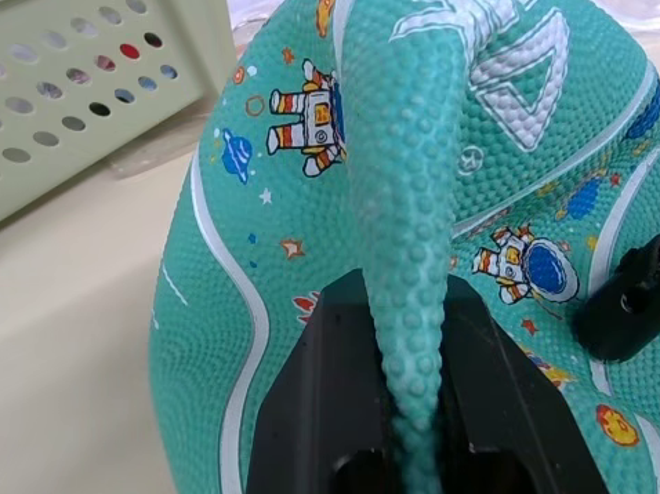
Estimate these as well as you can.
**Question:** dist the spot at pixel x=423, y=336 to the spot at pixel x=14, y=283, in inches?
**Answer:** 10.5 inches

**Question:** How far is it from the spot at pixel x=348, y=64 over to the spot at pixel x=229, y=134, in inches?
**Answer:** 2.2 inches

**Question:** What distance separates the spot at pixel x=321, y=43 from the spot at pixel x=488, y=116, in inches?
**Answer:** 1.4 inches

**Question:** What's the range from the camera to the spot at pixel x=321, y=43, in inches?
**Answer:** 4.0 inches

